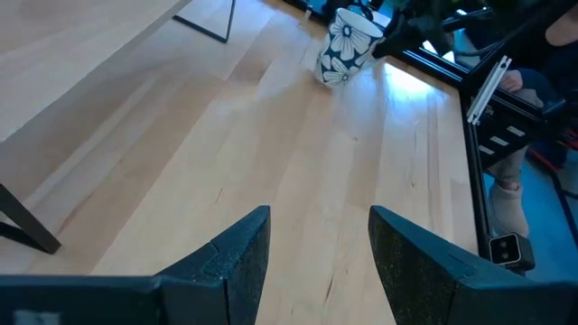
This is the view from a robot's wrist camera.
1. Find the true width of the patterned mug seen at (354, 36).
76 mm.
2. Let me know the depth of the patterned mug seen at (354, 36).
465 mm.
